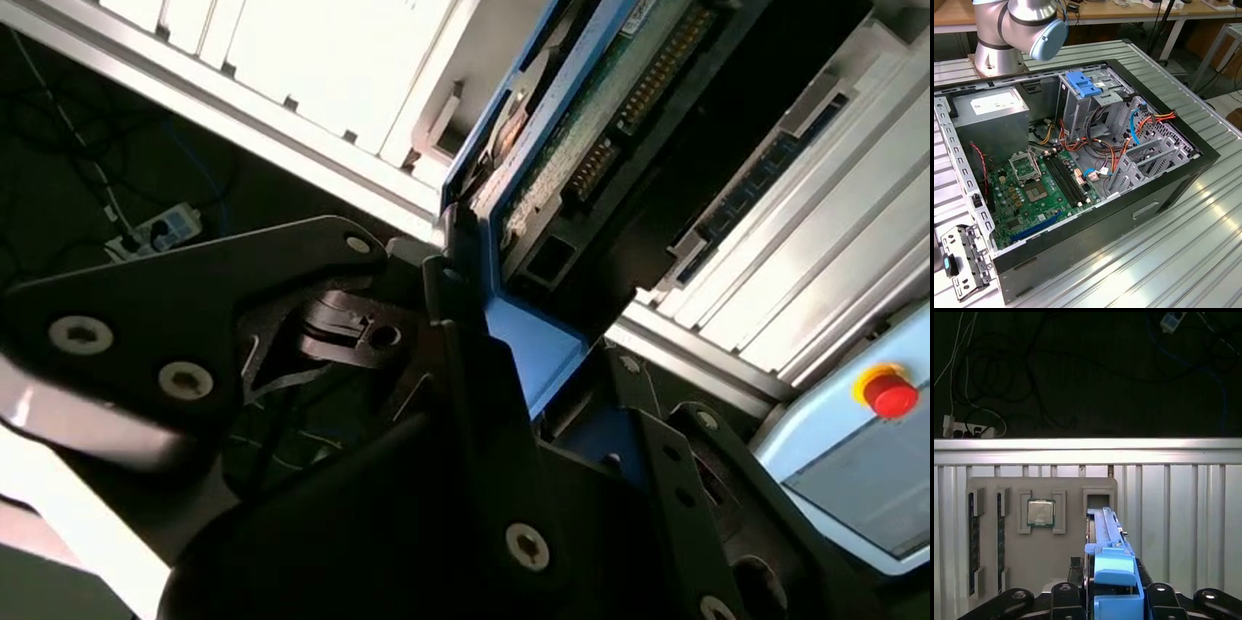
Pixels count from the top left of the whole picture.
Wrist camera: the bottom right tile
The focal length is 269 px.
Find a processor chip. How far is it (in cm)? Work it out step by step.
Pixel: (1040, 512)
Endpoints: (1040, 525), (1041, 499)
Size in the image = sqrt((1041 - 1040)^2 + (525 - 499)^2) = 26 px
Physical size: about 3.5 cm
Depth = focal length * physical size / size in the image = 269 * 3.5 / 26 = 36.2 cm
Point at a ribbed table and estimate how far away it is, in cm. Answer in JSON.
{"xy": [1214, 524], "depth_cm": 38.2}
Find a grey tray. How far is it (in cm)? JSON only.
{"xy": [1010, 487], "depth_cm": 36.6}
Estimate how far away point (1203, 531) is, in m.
0.382
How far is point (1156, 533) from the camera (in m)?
0.381
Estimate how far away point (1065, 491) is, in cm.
36.1
